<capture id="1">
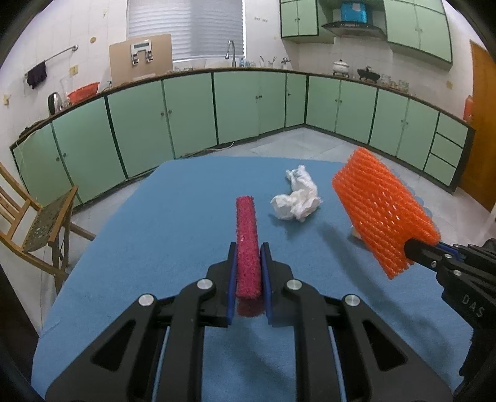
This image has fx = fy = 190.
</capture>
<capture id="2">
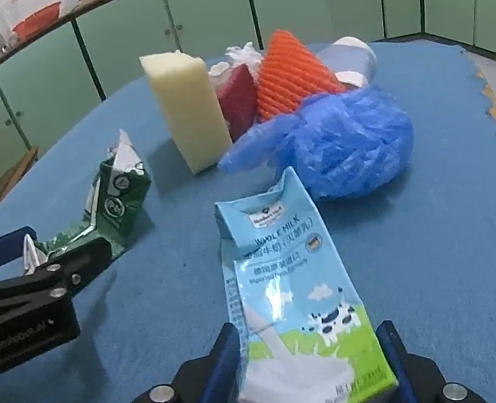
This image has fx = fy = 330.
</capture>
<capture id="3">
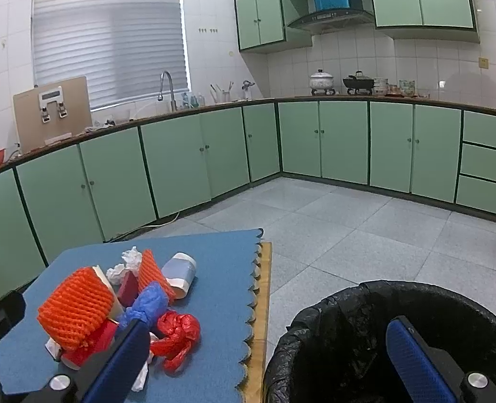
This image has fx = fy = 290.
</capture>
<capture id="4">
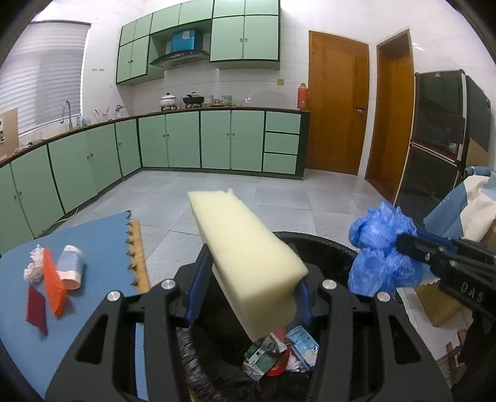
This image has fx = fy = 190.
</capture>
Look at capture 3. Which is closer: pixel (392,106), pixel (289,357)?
pixel (289,357)
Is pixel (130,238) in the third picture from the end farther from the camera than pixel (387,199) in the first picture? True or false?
true
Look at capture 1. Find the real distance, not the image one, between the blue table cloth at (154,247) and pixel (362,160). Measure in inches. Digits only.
10.4
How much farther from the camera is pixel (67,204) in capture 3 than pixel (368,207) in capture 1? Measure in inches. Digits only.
56.8
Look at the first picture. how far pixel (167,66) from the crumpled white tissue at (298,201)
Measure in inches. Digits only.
66.9
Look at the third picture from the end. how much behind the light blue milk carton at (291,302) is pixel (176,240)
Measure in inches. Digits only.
2.6
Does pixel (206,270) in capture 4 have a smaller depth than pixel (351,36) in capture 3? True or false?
true
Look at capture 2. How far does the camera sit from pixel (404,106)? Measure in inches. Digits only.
9.6
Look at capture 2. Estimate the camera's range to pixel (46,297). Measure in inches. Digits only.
4.3
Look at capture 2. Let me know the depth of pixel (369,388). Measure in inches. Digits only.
3.0
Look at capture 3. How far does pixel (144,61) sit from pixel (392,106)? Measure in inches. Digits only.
82.0
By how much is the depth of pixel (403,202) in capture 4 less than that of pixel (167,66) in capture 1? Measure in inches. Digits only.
6.8
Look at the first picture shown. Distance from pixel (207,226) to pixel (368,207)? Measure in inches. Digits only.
7.6
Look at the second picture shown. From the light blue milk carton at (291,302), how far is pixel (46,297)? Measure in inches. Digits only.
3.9
